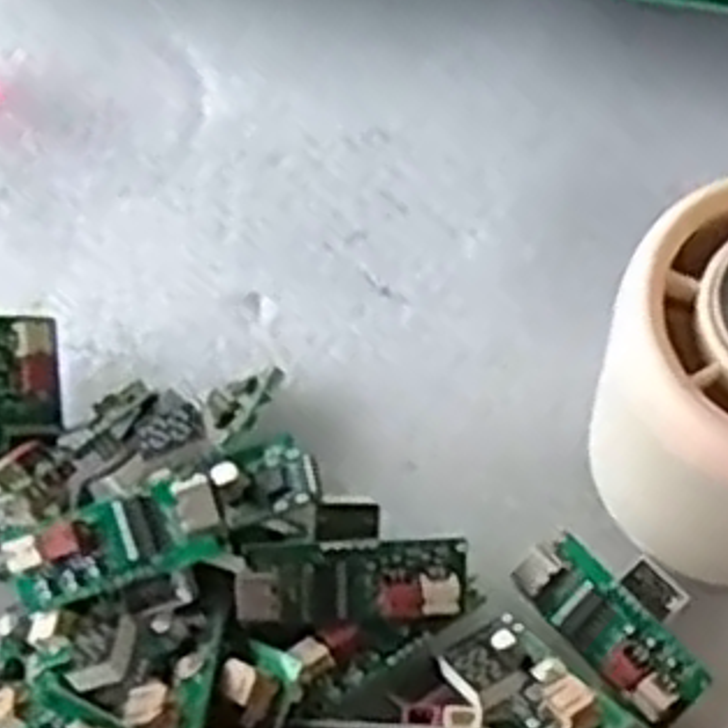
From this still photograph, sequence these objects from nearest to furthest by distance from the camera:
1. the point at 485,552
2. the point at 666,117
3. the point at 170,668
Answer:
the point at 170,668
the point at 485,552
the point at 666,117

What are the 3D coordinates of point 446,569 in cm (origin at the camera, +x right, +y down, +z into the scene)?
(1.4, 3.5, 23.2)

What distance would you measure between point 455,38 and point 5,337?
11.6 cm

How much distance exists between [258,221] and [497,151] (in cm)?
5.2

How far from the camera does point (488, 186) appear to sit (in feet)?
0.94

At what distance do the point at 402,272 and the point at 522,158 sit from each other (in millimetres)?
37

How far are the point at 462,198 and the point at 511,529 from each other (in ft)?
0.25

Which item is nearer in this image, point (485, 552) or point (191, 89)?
point (485, 552)

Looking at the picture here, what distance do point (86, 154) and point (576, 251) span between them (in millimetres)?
106

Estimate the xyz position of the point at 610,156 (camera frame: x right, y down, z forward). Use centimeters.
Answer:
(5.2, -4.3, 28.9)

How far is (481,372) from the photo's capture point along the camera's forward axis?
0.27m

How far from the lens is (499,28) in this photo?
0.31 m

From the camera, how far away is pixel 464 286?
0.28 m

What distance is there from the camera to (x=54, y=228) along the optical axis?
0.29m

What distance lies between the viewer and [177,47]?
1.027 ft

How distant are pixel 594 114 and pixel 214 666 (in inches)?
5.73

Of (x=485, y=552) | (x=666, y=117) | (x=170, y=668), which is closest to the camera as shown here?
(x=170, y=668)

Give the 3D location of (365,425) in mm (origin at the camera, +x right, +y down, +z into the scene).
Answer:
(1, 12, 264)

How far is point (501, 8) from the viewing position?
0.31 metres

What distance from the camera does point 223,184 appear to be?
0.30 meters

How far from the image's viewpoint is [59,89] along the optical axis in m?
0.31

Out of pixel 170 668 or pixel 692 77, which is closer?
pixel 170 668
